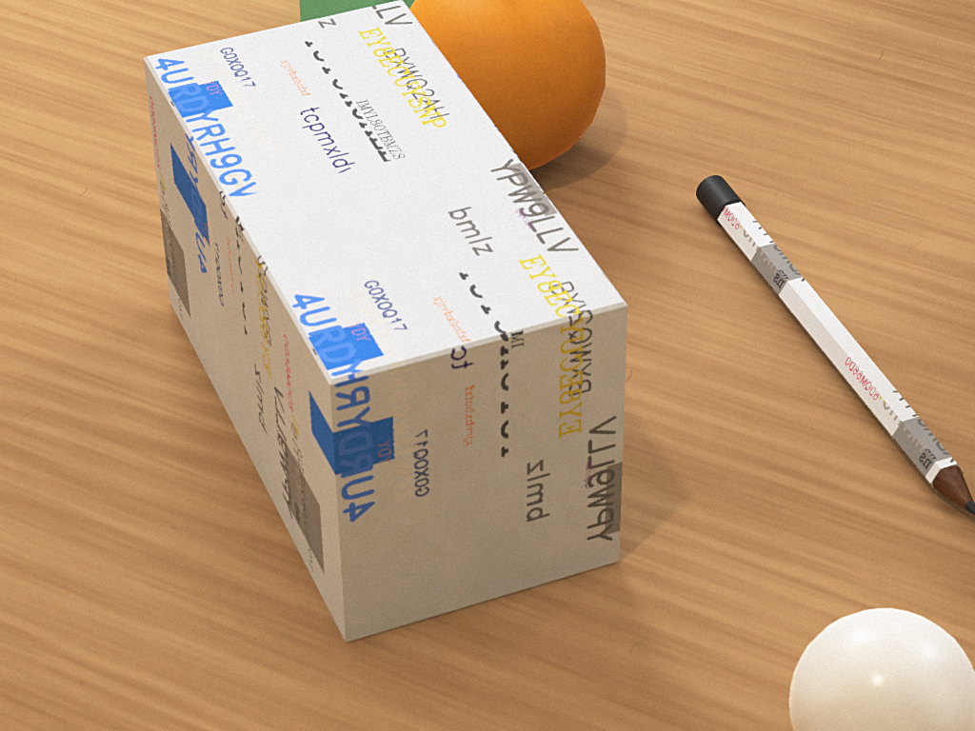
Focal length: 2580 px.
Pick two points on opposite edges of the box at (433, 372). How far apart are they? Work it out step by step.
True span: about 15.6 cm
Endpoints: (258, 31), (542, 583)
Apparent span = sqrt((542 - 258)^2 + (583 - 31)^2) = 621 px
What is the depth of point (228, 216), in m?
0.59
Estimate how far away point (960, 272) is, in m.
0.69
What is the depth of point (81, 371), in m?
0.66
